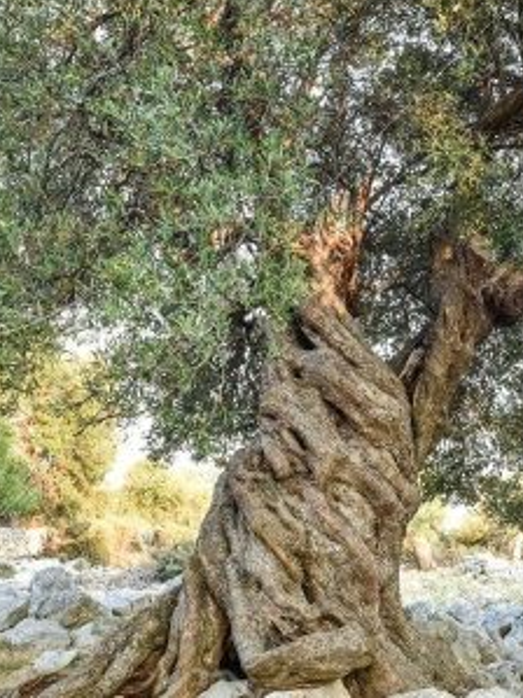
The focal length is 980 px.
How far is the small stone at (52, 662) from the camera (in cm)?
870.7
